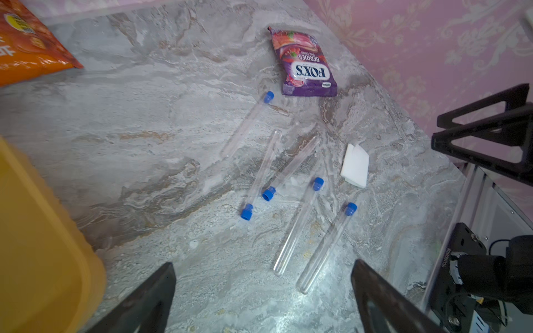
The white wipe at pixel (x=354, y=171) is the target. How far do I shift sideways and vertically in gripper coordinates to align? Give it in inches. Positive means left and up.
[-7.0, -3.6]

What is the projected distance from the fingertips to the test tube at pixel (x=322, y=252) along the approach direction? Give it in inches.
5.5

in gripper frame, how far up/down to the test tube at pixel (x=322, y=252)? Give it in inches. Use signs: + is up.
-6.3

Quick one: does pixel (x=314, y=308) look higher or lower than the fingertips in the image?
lower

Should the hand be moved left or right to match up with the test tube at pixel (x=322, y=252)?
right

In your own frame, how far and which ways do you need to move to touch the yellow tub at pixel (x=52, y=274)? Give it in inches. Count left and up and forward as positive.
[8.7, -3.8, 2.5]

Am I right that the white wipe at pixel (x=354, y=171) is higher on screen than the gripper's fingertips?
yes

